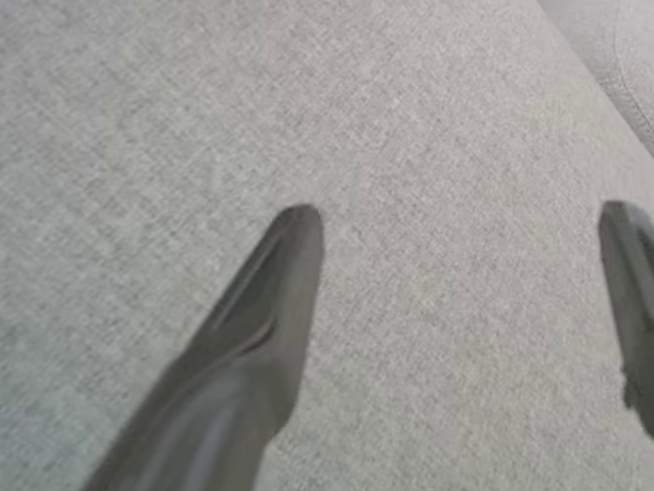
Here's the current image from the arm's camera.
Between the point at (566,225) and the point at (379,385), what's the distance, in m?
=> 0.125 meters
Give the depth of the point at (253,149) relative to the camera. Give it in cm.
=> 17.9 centimeters
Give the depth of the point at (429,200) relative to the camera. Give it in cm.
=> 21.4 centimeters
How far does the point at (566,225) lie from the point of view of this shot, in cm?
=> 26.5 centimeters
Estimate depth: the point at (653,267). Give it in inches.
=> 3.4 inches
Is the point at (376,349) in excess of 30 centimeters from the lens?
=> no
